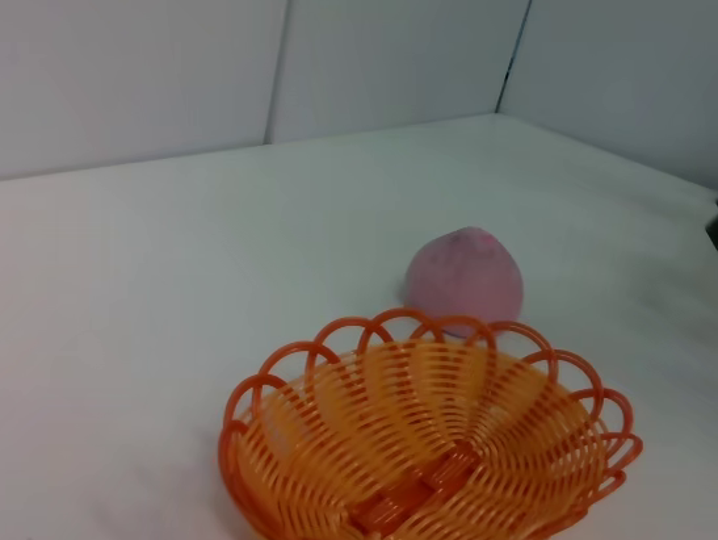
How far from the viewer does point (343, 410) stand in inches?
12.51

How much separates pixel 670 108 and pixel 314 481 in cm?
65.9

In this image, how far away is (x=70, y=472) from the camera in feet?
0.926

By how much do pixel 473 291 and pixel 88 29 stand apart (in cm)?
27.5

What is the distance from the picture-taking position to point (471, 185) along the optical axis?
662 millimetres

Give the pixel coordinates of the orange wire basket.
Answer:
[425,463]

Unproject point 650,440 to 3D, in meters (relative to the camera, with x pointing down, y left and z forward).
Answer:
(0.080, -0.137, 0.374)

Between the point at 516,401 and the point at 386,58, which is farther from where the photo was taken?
the point at 386,58

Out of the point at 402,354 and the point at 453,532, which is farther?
the point at 402,354

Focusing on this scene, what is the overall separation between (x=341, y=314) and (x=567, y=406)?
0.135 meters

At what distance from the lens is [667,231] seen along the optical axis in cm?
65.9

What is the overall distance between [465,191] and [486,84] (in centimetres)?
25.4

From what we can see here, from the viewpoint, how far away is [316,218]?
0.530 metres

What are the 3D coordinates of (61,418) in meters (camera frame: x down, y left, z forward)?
(0.056, 0.112, 0.306)

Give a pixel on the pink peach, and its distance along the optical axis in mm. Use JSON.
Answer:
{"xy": [465, 280], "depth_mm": 408}

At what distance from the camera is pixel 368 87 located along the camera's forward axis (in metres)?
0.705

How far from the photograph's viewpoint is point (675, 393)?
1.376 feet

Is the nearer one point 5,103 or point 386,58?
point 5,103

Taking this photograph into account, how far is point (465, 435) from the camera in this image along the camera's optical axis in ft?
1.097
